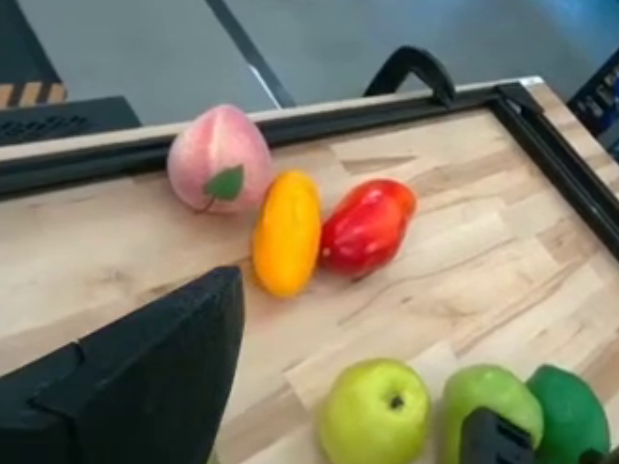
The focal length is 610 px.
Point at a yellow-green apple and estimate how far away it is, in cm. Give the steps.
Location: (373, 425)
Endpoints: (318, 420), (428, 420)
Size in pixels = 428 - 318 = 110 px
Actual size ≈ 7.0 cm
Depth = focal length · actual size / size in pixels = 610 · 7.0 / 110 = 38.8 cm
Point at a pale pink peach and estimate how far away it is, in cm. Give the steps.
Location: (222, 143)
Endpoints: (220, 106), (220, 211)
Size in pixels = 211 - 106 = 105 px
Actual size ≈ 8.1 cm
Depth = focal length · actual size / size in pixels = 610 · 8.1 / 105 = 47.1 cm
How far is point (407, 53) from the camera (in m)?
0.745
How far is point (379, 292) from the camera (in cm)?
52.6
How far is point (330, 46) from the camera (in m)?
2.414
